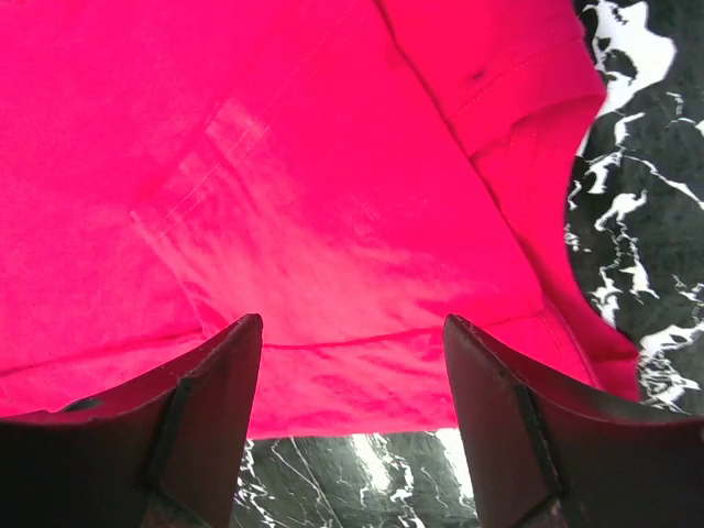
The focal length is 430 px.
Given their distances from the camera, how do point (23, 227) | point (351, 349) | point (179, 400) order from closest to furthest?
point (179, 400)
point (351, 349)
point (23, 227)

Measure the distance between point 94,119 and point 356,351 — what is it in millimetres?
204

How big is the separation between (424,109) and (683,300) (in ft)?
0.498

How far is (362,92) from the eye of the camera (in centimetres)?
19.2

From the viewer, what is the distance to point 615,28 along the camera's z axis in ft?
0.520

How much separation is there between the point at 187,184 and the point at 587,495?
0.237 metres

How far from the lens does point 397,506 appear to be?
0.349m

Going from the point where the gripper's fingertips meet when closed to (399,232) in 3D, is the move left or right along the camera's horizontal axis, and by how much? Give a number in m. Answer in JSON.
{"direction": "right", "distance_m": 0.024}

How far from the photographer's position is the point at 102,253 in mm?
293

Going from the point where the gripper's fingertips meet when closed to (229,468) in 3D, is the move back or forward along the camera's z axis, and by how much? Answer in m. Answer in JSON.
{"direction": "back", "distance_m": 0.037}

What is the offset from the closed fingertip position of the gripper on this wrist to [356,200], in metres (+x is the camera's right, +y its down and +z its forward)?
(0.002, -0.054, 0.069)

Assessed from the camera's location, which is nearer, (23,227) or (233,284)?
(233,284)

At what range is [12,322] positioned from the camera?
367 mm

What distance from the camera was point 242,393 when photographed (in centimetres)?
12.6

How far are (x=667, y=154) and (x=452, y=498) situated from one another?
10.75 inches

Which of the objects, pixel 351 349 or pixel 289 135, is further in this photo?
pixel 351 349

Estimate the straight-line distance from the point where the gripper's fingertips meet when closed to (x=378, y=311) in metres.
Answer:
0.101

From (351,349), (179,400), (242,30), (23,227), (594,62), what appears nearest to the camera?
(179,400)

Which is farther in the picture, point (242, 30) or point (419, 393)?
point (419, 393)

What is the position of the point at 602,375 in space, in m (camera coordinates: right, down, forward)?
(0.129, 0.056, 0.224)

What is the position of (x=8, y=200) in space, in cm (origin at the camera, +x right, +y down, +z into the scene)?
(-24.0, -4.7, 29.4)

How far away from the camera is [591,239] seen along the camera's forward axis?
0.655 ft

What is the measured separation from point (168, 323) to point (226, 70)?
186 millimetres

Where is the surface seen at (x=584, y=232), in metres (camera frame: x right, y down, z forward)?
(0.106, -0.017, 0.199)

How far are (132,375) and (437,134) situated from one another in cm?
31.1

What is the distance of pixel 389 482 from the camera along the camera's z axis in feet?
1.100

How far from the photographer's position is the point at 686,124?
16.7cm
